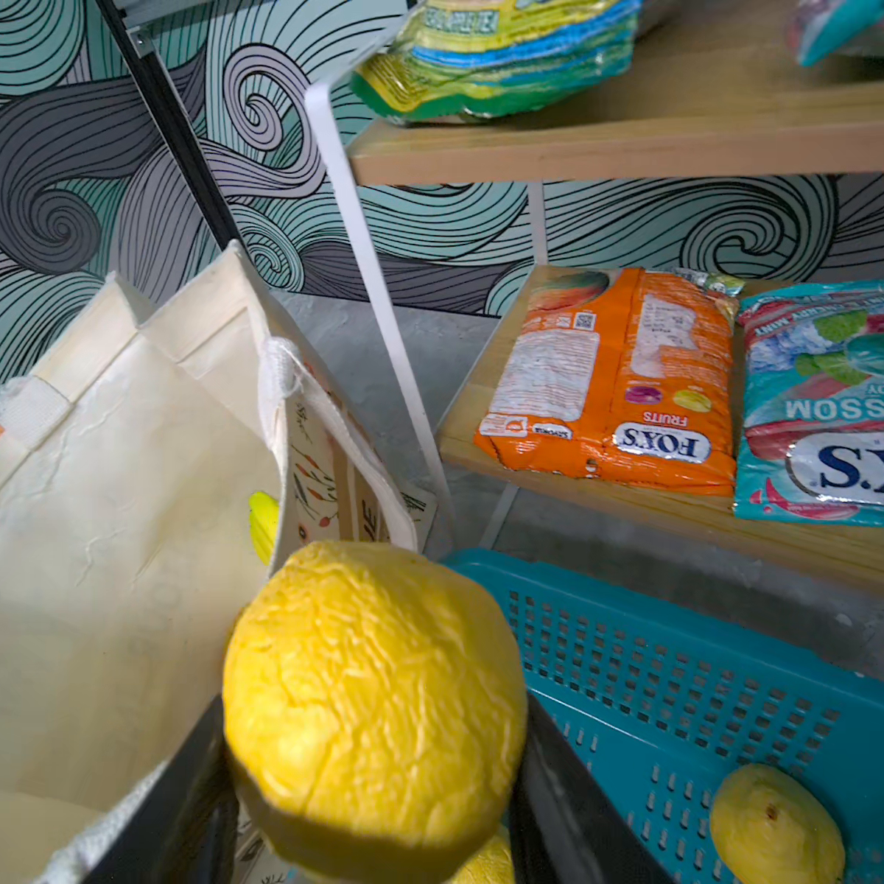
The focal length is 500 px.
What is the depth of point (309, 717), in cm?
7.0
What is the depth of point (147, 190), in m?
0.739
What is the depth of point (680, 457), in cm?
25.1
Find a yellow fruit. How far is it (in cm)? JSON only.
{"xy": [372, 704], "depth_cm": 7.0}
